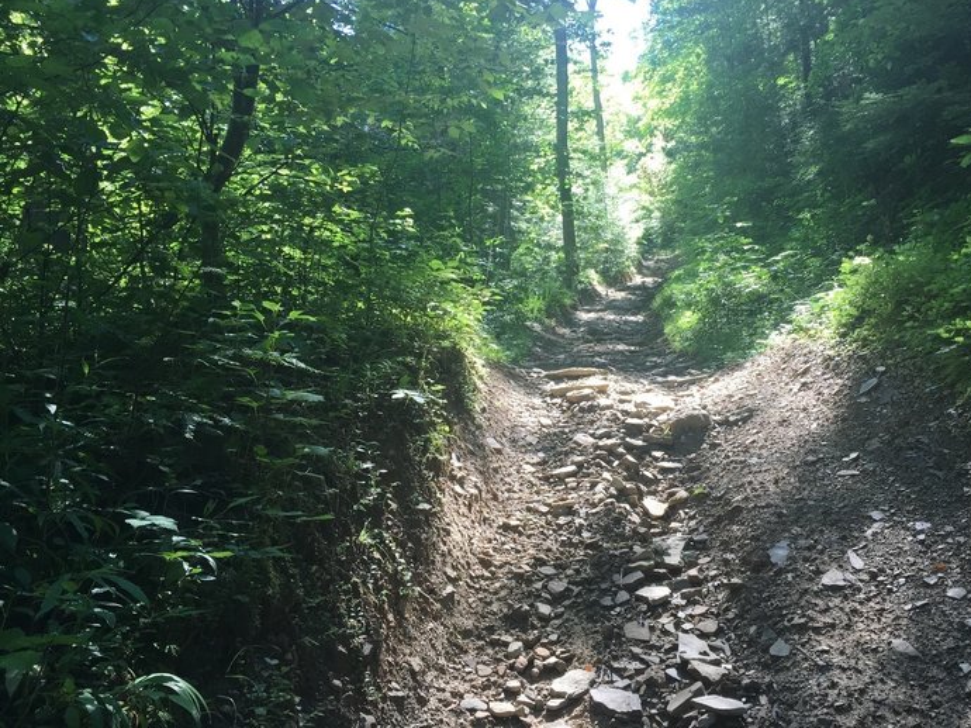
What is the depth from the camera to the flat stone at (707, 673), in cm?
394.1
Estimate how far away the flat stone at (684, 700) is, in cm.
376.2
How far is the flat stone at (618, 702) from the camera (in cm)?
384.0
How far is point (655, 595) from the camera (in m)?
4.740
